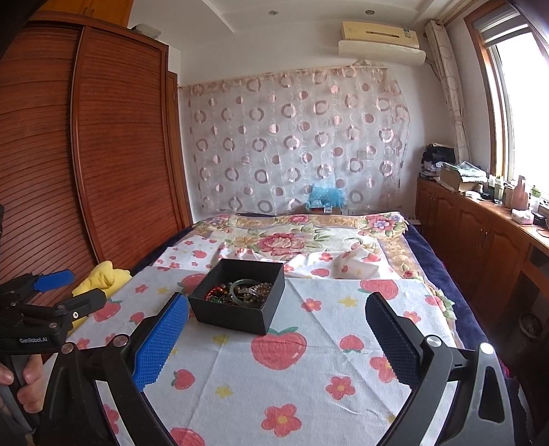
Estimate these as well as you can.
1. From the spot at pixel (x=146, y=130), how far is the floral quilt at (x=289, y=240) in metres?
1.094
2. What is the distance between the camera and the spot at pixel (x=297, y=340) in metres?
0.286
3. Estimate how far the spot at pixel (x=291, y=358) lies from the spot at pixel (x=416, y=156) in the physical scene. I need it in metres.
2.267
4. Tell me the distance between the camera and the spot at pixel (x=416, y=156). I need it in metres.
1.799
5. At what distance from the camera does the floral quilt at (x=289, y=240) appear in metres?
1.269
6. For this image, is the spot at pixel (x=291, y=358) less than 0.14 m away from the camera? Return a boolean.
False
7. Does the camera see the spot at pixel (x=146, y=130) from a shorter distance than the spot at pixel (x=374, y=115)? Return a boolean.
True
